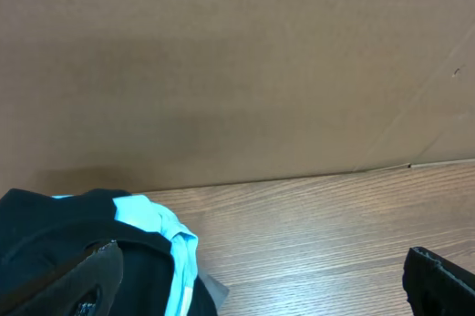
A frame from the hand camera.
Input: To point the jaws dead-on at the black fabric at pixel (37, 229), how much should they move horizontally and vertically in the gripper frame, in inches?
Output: Left 7.8 inches, down 3.9 inches
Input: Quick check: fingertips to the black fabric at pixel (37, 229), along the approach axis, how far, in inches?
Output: 5.0 inches
